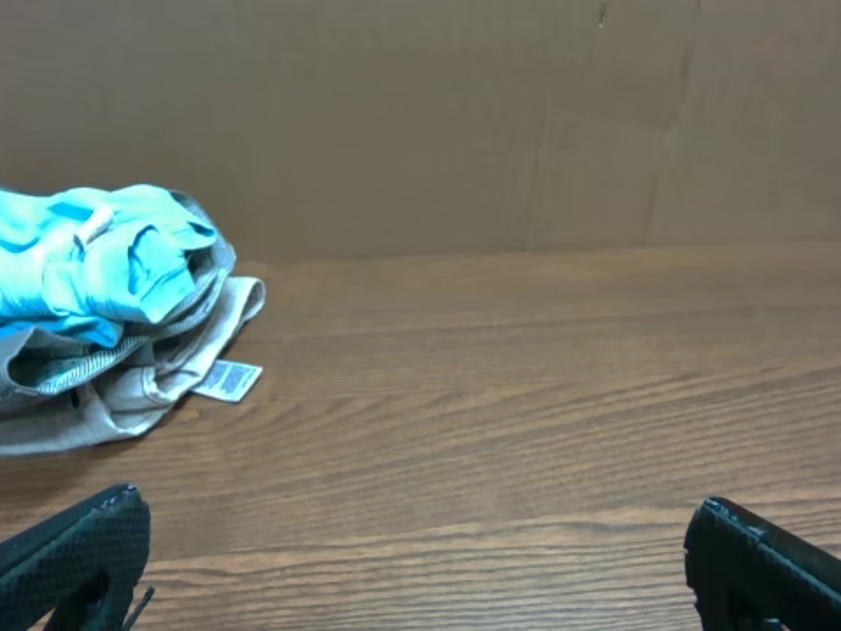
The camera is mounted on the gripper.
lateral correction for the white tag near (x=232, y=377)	Left.
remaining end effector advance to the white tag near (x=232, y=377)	11.0 in.
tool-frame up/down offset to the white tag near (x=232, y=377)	Down by 5.9 in.
